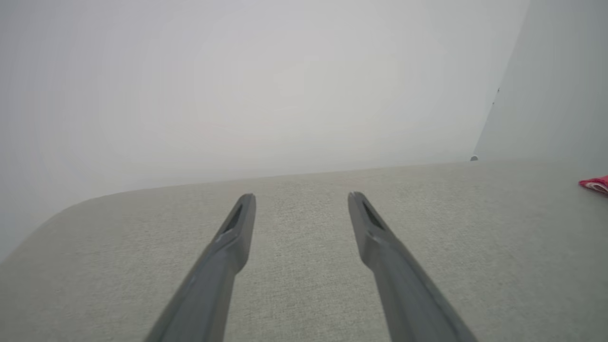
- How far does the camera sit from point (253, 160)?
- 59.2 cm
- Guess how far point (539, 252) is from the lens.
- 25.7 cm
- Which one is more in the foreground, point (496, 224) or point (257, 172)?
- point (496, 224)
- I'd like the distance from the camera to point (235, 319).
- 20.0 cm
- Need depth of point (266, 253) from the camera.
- 26.1 cm
